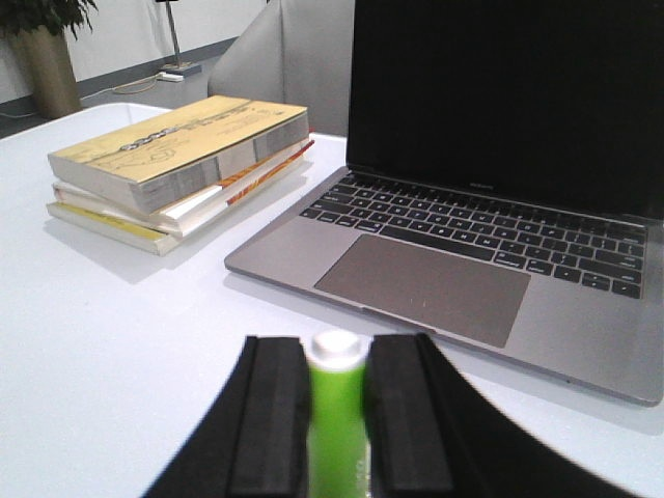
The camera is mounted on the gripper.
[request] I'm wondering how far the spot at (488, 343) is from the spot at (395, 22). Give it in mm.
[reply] Approx. 312 mm
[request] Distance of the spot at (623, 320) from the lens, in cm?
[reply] Approx. 33.1 cm
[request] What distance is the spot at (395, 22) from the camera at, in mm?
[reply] Approx. 477 mm
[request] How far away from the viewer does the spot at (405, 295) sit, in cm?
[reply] Approx. 36.0 cm
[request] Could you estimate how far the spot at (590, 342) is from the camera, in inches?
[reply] Approx. 12.4 in
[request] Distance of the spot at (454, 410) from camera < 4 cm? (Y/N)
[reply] N
